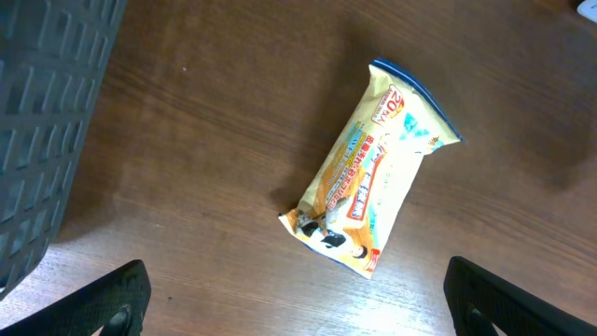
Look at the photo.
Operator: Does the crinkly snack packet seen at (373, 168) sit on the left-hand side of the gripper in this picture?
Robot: No.
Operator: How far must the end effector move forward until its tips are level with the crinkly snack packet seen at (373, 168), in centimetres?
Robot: Approximately 21.8 cm.
